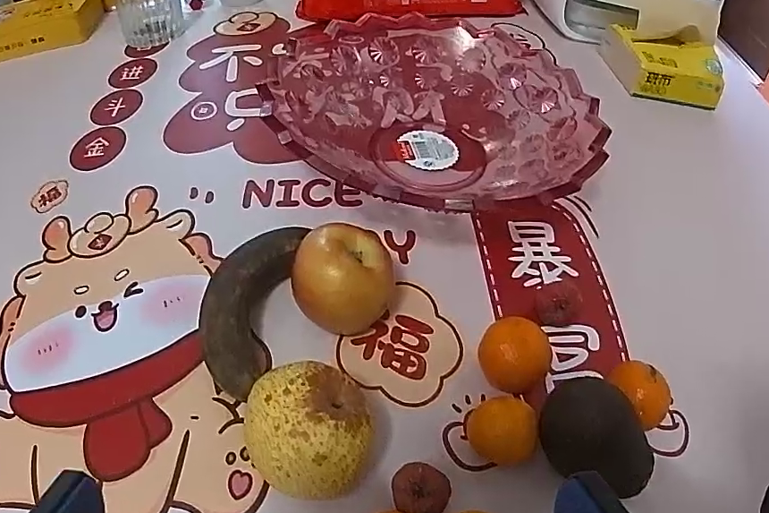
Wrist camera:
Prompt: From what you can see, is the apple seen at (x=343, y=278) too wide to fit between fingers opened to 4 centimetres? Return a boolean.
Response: True

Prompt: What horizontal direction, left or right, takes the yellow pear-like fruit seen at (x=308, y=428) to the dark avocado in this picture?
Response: Right

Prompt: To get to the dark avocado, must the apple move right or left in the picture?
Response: Right

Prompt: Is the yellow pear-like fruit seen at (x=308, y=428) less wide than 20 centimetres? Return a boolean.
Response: True

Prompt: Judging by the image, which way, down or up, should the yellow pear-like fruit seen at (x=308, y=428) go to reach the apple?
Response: Up

